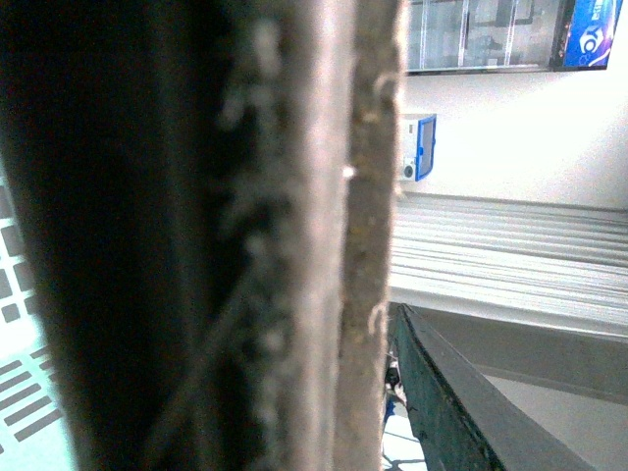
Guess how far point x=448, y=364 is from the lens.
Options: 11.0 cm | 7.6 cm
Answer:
7.6 cm
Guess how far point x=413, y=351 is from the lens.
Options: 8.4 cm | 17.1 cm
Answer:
8.4 cm
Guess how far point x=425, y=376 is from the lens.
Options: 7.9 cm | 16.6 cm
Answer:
7.9 cm
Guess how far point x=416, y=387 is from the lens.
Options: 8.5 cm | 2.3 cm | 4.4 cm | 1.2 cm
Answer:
8.5 cm
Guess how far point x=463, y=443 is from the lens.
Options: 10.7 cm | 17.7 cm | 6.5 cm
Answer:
6.5 cm
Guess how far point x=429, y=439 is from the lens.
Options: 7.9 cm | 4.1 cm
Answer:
7.9 cm
